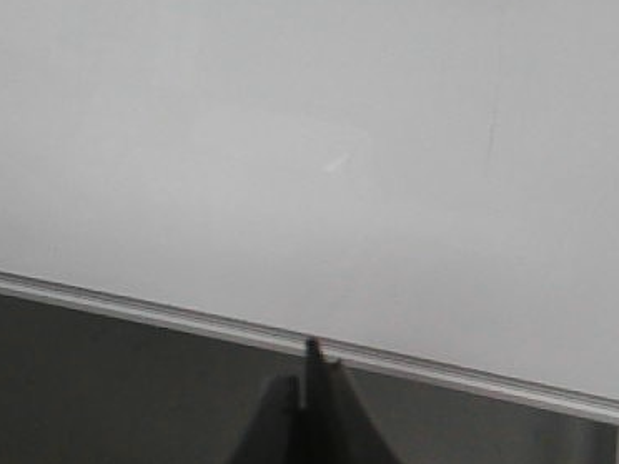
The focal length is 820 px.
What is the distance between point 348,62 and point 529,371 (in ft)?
0.665

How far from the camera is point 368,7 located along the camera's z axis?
1.127 feet

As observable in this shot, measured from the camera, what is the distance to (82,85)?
396 mm

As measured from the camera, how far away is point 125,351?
1.123 m

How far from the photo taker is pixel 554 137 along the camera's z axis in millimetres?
363

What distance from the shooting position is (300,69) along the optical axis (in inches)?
14.45

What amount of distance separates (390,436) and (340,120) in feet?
2.518

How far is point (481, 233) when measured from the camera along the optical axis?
1.318ft

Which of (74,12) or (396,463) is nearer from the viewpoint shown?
(396,463)

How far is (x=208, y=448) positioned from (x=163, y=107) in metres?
0.771

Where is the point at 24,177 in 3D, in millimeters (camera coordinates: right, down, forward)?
(-154, -30, 440)

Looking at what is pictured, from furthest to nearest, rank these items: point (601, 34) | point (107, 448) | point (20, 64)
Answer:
point (107, 448) → point (20, 64) → point (601, 34)

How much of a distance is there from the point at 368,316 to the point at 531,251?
9.7 centimetres

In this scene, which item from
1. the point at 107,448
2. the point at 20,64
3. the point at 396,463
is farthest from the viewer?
the point at 107,448

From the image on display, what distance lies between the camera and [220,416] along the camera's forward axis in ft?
3.586

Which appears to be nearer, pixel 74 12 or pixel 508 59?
pixel 508 59

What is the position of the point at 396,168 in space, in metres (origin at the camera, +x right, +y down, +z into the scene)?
(0.042, -0.030, 0.389)

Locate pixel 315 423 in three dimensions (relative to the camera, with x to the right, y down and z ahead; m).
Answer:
(0.001, 0.022, 0.097)

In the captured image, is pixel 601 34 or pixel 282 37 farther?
pixel 282 37

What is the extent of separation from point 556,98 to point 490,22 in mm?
45

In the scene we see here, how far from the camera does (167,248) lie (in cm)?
45.0

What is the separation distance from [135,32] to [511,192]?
18.9 cm

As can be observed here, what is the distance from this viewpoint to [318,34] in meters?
0.355
